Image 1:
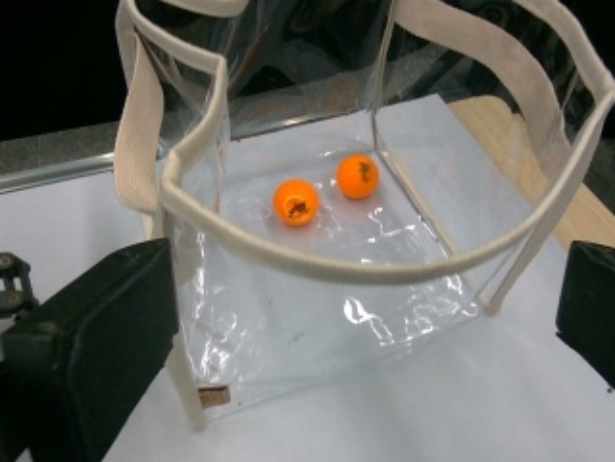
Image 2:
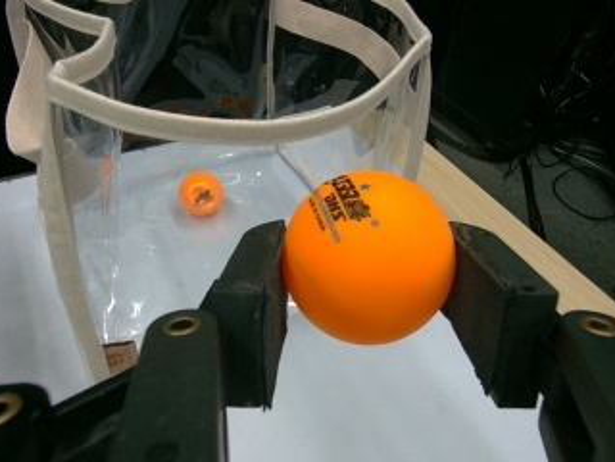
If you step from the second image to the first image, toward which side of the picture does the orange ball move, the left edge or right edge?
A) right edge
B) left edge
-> A) right edge
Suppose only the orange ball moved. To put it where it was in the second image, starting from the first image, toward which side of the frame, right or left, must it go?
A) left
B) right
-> A) left
